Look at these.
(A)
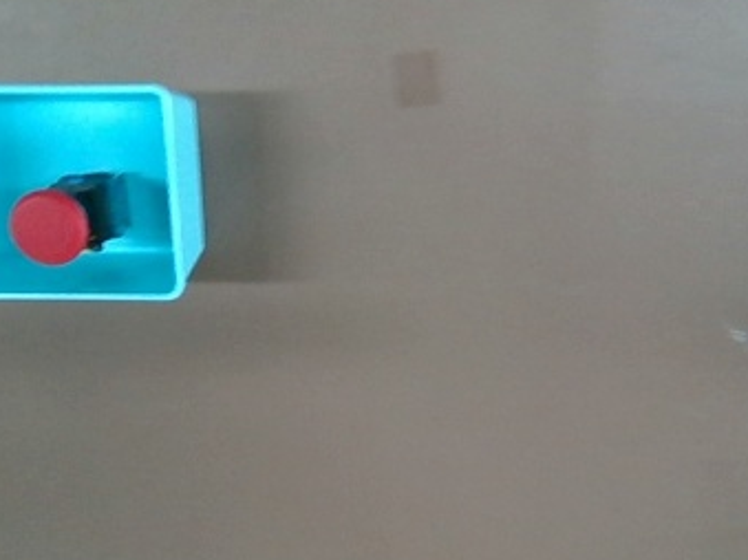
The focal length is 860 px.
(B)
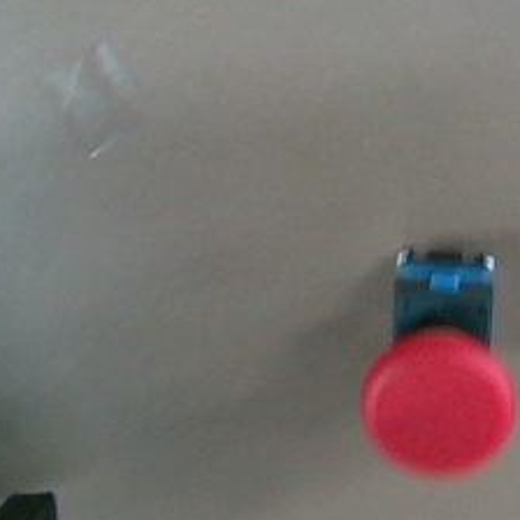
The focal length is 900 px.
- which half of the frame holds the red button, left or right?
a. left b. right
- b.
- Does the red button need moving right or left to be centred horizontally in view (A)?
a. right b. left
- a.
